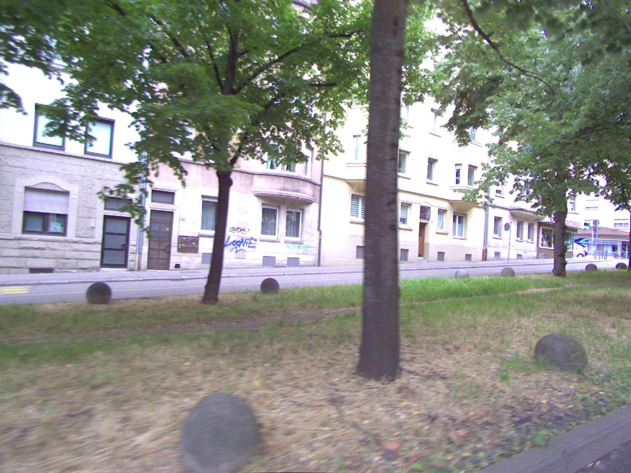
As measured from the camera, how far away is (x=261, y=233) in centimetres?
2019

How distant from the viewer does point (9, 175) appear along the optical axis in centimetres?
1387

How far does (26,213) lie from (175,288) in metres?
8.25

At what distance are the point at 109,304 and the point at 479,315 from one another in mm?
6683

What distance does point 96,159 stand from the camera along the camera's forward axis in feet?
51.0

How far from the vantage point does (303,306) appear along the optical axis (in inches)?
304

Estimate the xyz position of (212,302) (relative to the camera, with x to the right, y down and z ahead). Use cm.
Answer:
(-209, 127, 773)

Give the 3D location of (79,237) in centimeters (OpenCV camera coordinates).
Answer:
(-956, 4, 1518)

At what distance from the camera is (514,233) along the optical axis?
3501 centimetres

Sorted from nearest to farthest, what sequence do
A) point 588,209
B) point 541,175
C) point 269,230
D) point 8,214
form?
point 541,175, point 8,214, point 269,230, point 588,209

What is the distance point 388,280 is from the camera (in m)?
3.58

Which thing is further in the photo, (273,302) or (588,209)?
(588,209)

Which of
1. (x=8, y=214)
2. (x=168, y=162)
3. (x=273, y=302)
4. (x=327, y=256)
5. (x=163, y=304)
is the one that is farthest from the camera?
(x=327, y=256)

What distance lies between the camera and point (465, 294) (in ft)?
29.4

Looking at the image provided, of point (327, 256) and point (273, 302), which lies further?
point (327, 256)

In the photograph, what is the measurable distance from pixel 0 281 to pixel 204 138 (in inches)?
397

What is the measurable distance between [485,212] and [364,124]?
3108 centimetres

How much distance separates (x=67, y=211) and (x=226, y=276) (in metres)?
6.88

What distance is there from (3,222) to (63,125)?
386 inches

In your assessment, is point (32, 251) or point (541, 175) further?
point (32, 251)

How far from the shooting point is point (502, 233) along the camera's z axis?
33.4 meters

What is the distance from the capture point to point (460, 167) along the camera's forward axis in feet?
93.8

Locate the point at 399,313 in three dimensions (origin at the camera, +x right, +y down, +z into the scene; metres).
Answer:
(1.54, 1.36, 7.25)
